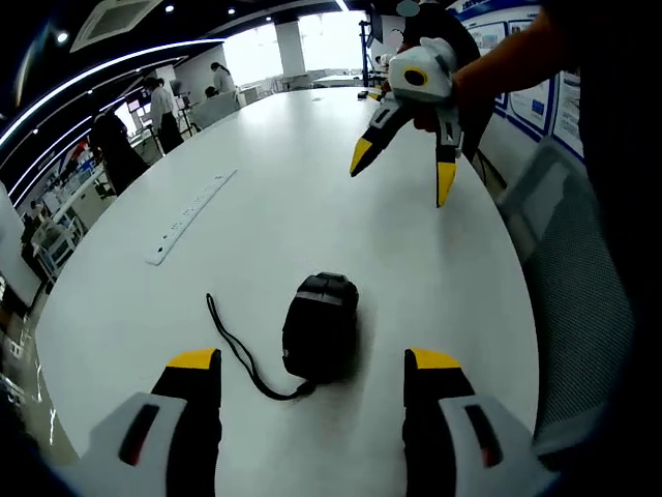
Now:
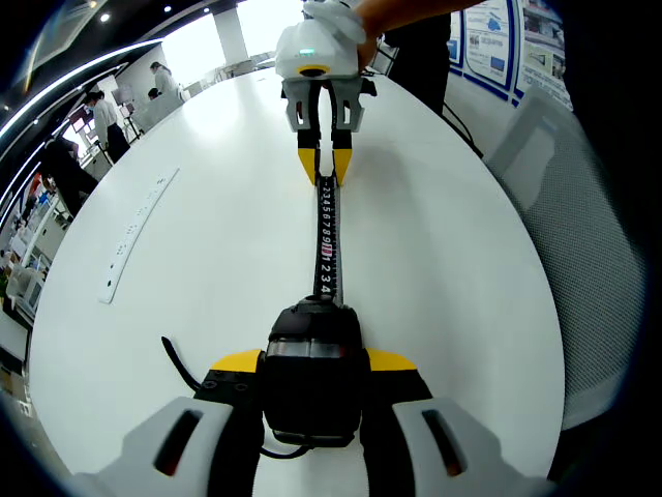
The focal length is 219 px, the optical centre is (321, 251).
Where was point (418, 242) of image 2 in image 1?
[421, 259]
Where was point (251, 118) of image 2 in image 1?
[305, 137]
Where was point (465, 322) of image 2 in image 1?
[447, 325]
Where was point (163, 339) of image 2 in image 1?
[208, 295]
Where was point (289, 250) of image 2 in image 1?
[321, 248]
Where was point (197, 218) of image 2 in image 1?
[250, 214]
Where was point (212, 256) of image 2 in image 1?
[260, 243]
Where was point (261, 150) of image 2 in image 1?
[310, 168]
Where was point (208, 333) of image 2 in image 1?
[246, 297]
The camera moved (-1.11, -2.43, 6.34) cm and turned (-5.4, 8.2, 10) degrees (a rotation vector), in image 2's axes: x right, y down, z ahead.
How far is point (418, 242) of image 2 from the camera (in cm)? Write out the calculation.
In image 1: (421, 259)
Lens distortion: too large to triangulate
Estimated depth: about 19.9 cm
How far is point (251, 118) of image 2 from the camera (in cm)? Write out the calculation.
In image 1: (305, 137)
Lens distortion: too large to triangulate
Estimated depth: about 44.7 cm
